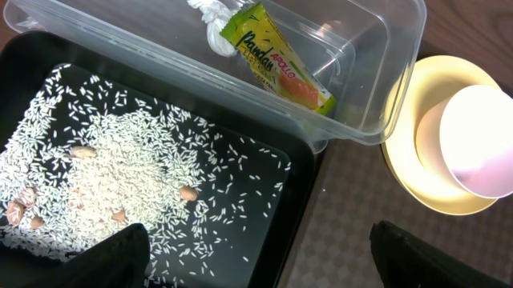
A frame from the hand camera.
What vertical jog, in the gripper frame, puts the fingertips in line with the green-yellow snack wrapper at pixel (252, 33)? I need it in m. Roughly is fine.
0.06 meters up
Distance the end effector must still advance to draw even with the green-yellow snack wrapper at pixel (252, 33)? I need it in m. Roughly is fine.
0.18 meters
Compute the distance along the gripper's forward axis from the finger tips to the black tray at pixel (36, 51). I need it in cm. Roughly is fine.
16 centimeters
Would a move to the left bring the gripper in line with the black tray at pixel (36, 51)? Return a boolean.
true
